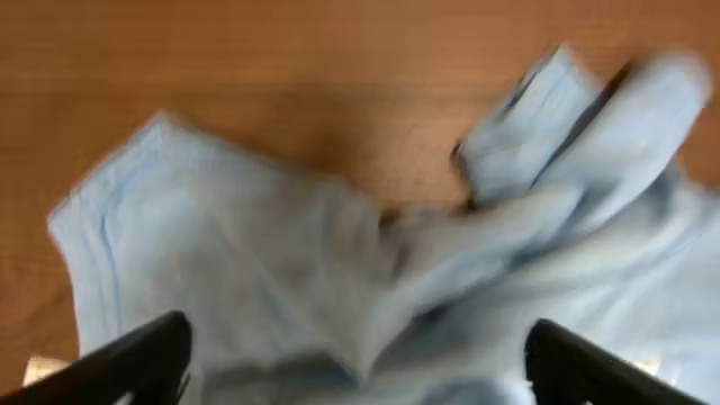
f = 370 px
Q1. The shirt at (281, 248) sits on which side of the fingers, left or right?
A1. With the gripper as reference, the shirt at (281, 248) sits to the left.

